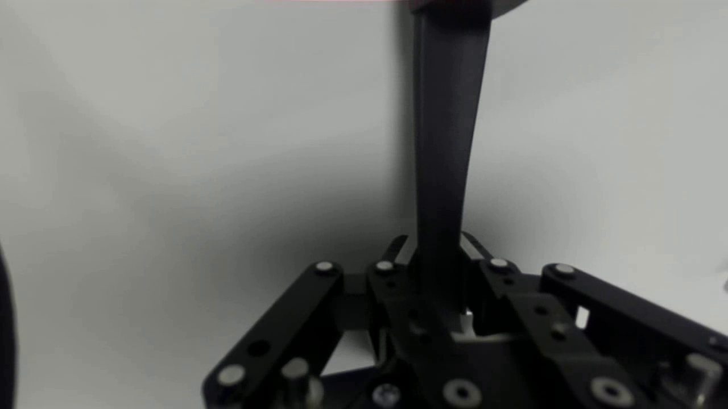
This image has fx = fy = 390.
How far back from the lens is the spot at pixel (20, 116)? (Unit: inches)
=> 7.5
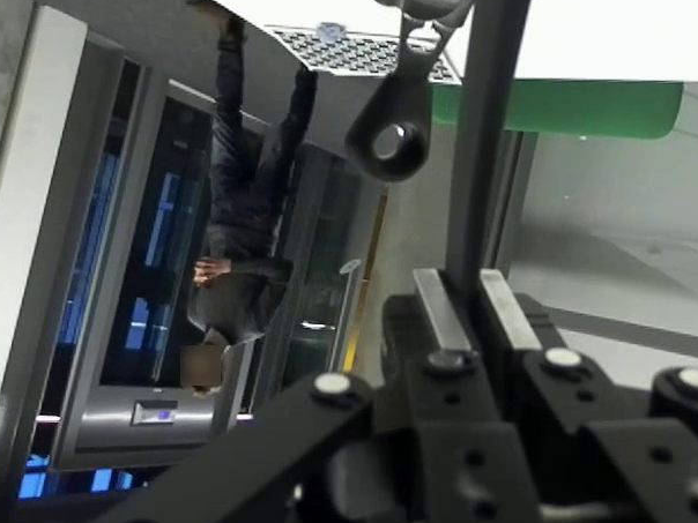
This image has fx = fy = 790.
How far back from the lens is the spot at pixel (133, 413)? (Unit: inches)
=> 223.3
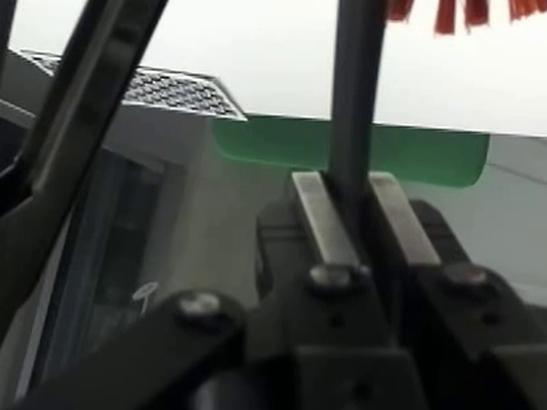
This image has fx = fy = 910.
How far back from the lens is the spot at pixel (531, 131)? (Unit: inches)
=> 46.4
